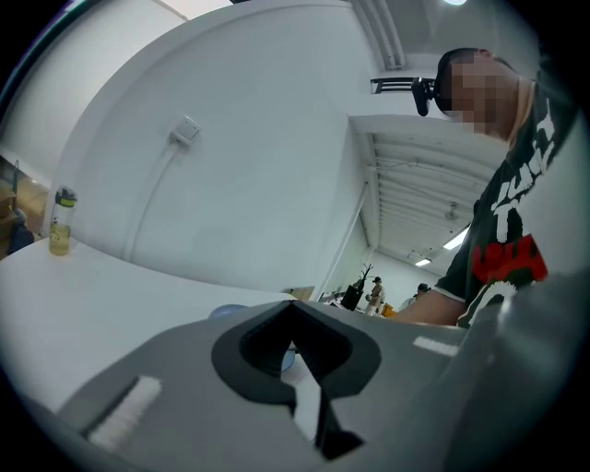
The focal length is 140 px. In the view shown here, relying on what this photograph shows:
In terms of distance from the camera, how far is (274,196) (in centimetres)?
78.4

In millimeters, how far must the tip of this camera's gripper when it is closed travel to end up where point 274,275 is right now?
958

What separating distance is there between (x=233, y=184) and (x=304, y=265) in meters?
1.000

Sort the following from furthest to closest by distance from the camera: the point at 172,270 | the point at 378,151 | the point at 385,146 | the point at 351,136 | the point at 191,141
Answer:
1. the point at 378,151
2. the point at 385,146
3. the point at 351,136
4. the point at 172,270
5. the point at 191,141

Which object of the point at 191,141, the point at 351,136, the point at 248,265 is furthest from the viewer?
the point at 351,136

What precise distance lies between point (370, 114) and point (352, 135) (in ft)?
1.067

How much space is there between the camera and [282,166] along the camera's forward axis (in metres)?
0.753

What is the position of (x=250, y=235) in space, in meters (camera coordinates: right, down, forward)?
(-0.241, 0.004, 0.747)

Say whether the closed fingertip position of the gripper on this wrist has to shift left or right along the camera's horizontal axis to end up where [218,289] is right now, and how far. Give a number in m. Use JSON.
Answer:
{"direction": "left", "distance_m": 0.336}

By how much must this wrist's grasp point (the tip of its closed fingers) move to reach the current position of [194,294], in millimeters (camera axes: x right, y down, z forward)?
(-370, 163, 309)

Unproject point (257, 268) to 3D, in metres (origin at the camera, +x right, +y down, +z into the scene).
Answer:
(-0.235, 0.219, 0.868)

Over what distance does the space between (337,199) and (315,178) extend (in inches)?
19.67

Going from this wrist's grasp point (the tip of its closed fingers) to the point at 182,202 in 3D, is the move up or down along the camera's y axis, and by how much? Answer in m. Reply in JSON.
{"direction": "up", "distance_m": 0.179}

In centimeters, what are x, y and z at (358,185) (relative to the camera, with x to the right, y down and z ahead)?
(90.2, -69.4, 180.2)

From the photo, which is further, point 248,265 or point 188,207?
point 248,265

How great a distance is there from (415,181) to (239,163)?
2.363 metres

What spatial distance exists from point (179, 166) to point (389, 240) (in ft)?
17.580

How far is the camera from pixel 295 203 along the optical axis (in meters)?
0.945

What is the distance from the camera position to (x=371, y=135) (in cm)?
135.0

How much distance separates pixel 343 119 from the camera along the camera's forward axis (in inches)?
40.87

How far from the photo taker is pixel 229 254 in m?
0.678

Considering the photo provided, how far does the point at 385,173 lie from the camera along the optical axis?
1871 millimetres

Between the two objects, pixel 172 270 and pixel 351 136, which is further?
pixel 351 136

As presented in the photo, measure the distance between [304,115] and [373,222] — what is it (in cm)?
313.5

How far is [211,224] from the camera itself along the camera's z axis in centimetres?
56.5

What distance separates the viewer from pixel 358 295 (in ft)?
10.309

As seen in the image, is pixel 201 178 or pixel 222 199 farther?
pixel 222 199
